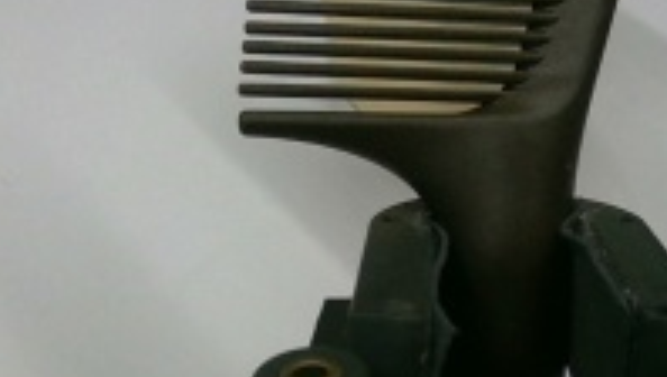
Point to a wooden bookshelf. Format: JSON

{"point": null}

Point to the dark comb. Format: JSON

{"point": [469, 1]}

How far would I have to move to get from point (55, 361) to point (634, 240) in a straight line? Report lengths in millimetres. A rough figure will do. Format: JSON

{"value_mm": 195}

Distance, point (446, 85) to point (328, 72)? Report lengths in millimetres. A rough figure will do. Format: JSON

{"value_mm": 15}

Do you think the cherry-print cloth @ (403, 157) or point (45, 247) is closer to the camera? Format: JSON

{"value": null}

